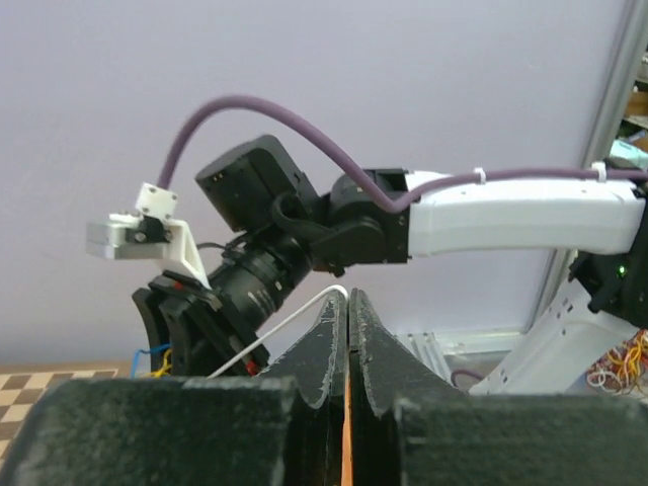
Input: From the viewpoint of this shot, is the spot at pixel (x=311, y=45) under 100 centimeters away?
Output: Yes
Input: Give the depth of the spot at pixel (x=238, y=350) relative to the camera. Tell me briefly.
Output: 31.4 centimeters.
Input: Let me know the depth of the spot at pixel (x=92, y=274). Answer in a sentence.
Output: That's 69.9 centimeters.
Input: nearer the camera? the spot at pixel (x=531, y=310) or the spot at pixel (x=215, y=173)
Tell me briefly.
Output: the spot at pixel (x=215, y=173)
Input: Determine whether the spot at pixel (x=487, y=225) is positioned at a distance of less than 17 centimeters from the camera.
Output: No
